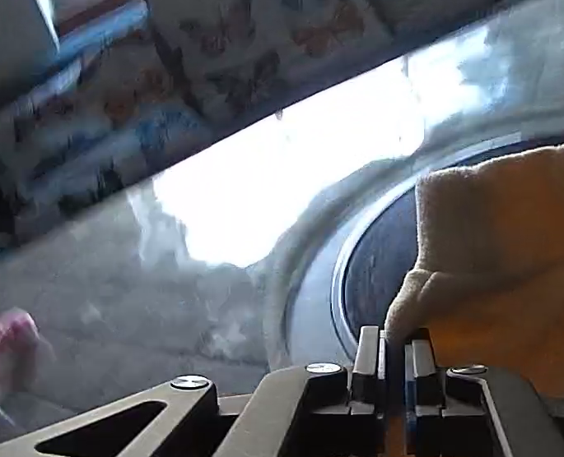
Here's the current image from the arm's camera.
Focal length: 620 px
So how far away from us is pixel (559, 362) in this picture in centimeters?
15.0

Pixel (561, 5) or pixel (326, 421), farther from camera?
pixel (561, 5)

Please compare pixel (506, 426) and pixel (2, 273) and say which is nearer to the camera.
pixel (506, 426)

Distance of pixel (262, 364) from the lens in centimeters?
31.6

Taking depth into account, what's the distance between pixel (262, 364) and pixel (326, 421) in centimeters?
21.5

How far into the scene is pixel (25, 59), counting from the camera in centimeters?
184.2

